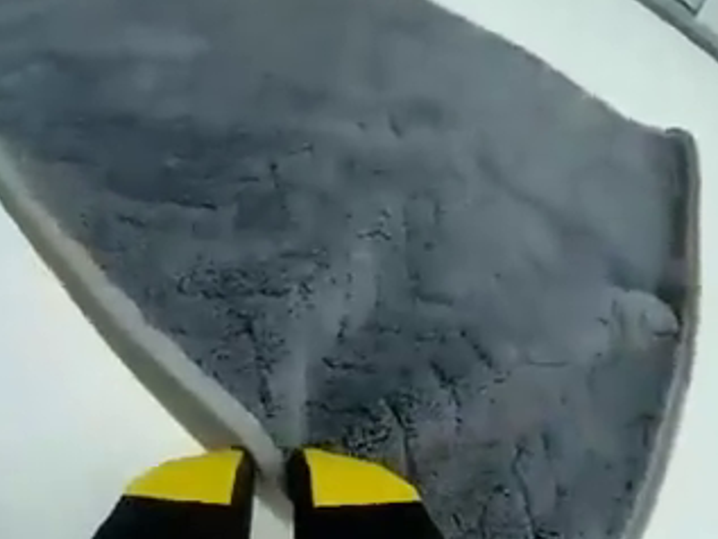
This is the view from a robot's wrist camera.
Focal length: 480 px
Which one is closer to the lens, the point at 275,23 or the point at 214,189, in this image?
The point at 214,189
In this image, which is closer: the point at 587,168 or the point at 3,87?
The point at 3,87
I need the actual distance from the point at 3,87 to the point at 574,254, not the on-screen one. Measure in inches.
11.0 inches
